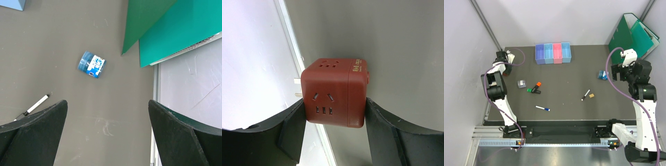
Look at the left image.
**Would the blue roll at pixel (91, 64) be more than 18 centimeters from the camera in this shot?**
Yep.

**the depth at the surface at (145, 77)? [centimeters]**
Depth: 51 centimeters.

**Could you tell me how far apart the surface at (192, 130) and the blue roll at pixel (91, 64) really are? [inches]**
Close to 14 inches.

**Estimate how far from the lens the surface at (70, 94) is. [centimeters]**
43 centimeters, roughly.

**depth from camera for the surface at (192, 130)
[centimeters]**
Close to 7 centimeters.

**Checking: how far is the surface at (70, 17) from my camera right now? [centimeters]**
Roughly 49 centimeters from the viewpoint.

